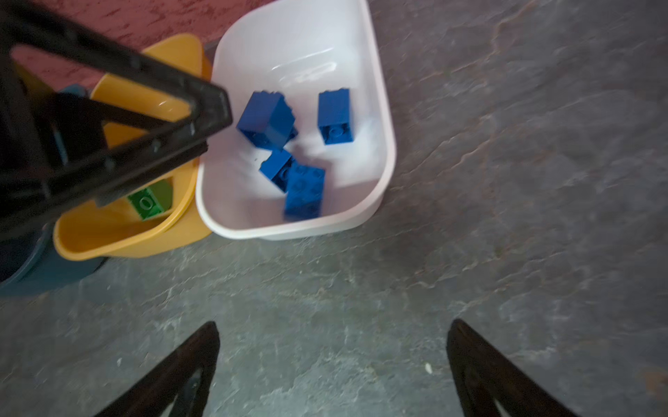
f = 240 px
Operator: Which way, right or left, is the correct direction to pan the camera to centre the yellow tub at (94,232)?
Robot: left
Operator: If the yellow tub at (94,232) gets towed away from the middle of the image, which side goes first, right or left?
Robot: left
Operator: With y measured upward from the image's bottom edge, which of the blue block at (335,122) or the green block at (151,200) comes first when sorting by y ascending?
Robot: the green block
